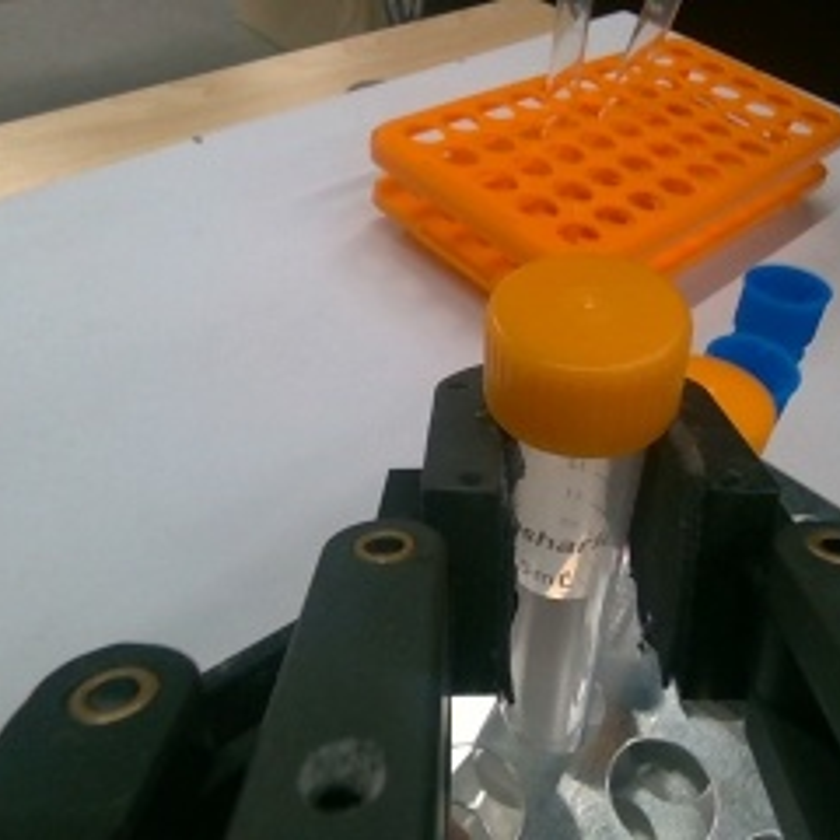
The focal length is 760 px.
| estimated width of the blue cap at (789,295) (centimetres) | 1.4 |
| depth to the orange rack at (631,166) (centimetres) | 34.5 |
| the blue cap at (789,295) camera range (centimetres) | 14.5 |
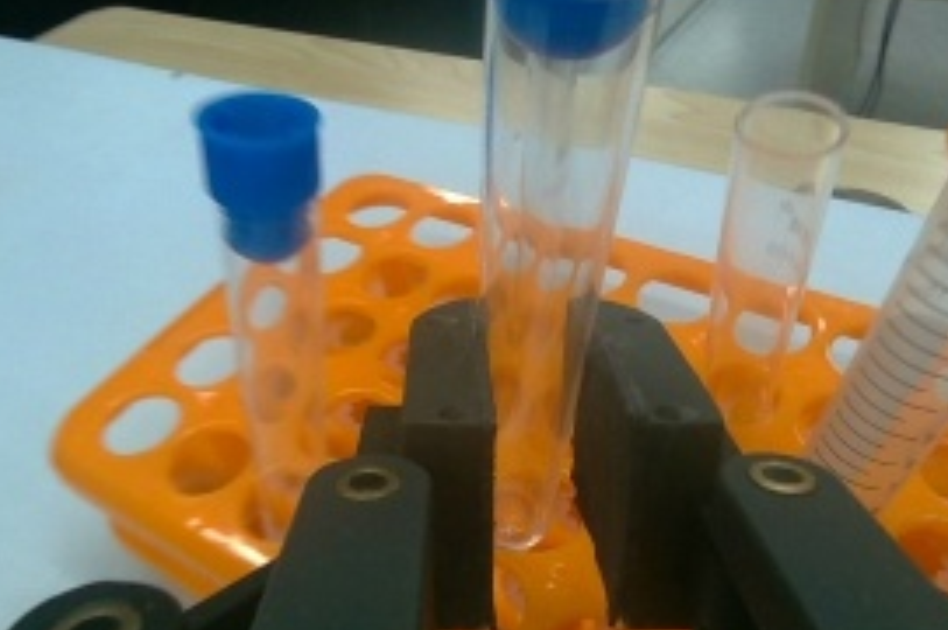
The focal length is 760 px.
| depth to the blue cap at (257,127) (centimetres) | 9.8 |
